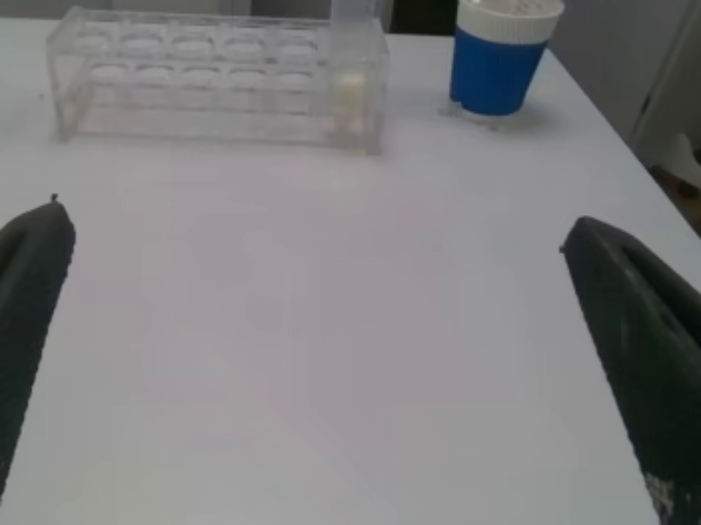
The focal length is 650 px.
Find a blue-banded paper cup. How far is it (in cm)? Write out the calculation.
Location: (502, 36)
Edges: (455, 45), (541, 53)
Apparent size = √((541 - 455)² + (53 - 45)²) = 86 px
Real size ≈ 6.3 cm
Depth = focal length · real size / apparent size = 650 · 6.3 / 86 = 47.6 cm
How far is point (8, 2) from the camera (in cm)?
137.1
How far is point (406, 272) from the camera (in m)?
0.38
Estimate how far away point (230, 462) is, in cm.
27.9
